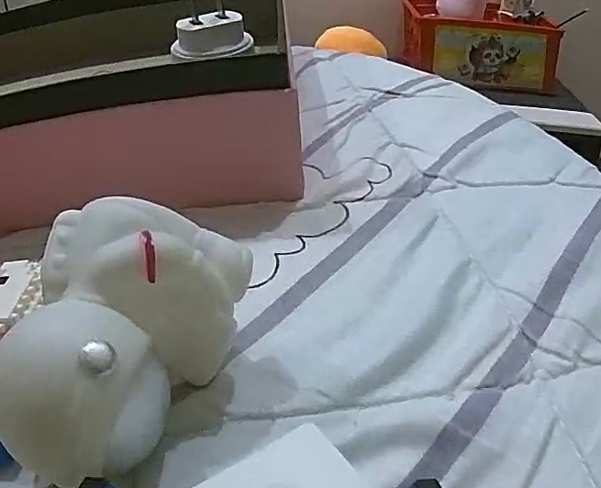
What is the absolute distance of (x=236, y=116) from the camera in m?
0.194

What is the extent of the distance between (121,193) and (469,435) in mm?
151

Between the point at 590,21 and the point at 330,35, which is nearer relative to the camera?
the point at 330,35

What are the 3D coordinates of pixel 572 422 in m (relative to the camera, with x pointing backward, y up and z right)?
(-0.124, -0.041, 0.068)

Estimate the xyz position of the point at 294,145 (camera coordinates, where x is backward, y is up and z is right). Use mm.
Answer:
(-201, 35, -2)

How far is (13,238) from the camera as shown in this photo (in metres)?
0.207

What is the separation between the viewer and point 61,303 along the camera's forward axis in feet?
0.373

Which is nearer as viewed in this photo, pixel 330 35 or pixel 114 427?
pixel 114 427

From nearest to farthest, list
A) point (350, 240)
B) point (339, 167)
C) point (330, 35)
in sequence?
point (350, 240)
point (339, 167)
point (330, 35)

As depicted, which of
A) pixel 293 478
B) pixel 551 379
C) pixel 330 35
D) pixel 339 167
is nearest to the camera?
pixel 293 478

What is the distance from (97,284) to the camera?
117mm

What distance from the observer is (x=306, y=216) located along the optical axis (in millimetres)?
203

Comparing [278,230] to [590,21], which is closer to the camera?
[278,230]

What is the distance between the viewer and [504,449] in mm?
120

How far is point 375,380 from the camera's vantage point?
0.456 feet

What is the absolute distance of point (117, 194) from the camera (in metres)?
0.208

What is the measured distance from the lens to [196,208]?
0.698ft

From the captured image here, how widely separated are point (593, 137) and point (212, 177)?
3.423 feet

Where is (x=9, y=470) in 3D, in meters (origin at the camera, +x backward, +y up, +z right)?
(-0.121, -0.055, -0.074)

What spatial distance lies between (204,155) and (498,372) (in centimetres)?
12.5

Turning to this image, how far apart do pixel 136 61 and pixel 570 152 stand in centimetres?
28.6

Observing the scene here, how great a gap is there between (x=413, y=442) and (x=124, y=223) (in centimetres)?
8.3

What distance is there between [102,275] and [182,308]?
0.019 m
